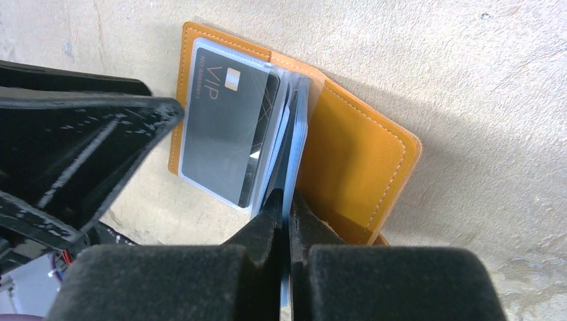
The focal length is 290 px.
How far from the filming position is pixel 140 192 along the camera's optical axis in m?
0.264

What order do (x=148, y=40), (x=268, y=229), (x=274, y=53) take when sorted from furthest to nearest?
(x=148, y=40)
(x=274, y=53)
(x=268, y=229)

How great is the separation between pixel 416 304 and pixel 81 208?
15.0 cm

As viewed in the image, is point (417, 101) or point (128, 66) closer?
point (417, 101)

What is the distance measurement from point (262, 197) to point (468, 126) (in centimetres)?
11.4

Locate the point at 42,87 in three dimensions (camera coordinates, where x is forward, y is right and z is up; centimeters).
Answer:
(14.9, -12.3, 3.7)

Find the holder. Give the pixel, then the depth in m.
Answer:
(355, 154), 0.111 m

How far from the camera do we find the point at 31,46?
27.8cm

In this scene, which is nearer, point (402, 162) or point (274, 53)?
point (402, 162)

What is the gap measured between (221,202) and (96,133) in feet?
0.322

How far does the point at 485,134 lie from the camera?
117 millimetres

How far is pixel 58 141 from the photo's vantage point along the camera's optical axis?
12.6cm

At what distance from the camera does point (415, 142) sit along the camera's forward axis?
92mm

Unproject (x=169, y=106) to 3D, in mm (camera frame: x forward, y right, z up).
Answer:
(155, -60, 28)

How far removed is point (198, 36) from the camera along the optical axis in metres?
0.168

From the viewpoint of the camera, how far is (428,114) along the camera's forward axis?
0.126 meters

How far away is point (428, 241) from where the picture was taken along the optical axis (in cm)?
14.3

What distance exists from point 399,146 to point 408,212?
0.064 metres
